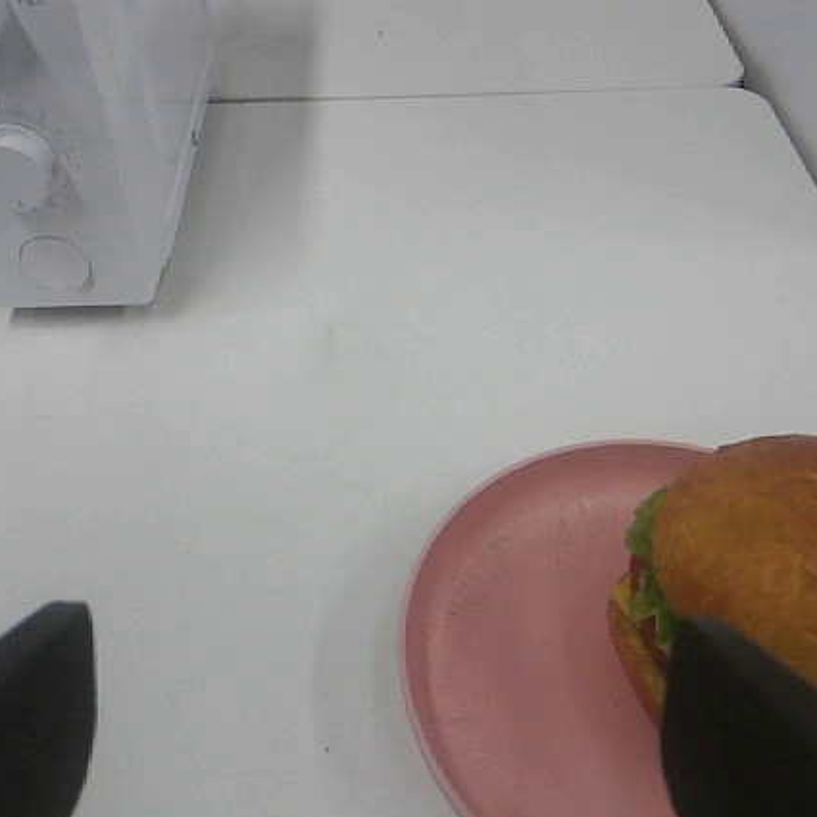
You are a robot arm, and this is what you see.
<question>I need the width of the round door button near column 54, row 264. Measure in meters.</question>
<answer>0.037 m.</answer>
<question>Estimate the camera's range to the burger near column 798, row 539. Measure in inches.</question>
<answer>12.0 in.</answer>
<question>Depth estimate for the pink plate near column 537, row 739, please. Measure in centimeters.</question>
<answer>36.1 cm.</answer>
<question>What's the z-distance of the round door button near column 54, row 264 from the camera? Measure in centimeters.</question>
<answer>50.4 cm.</answer>
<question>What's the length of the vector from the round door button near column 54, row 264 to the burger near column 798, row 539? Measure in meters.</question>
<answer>0.383 m.</answer>
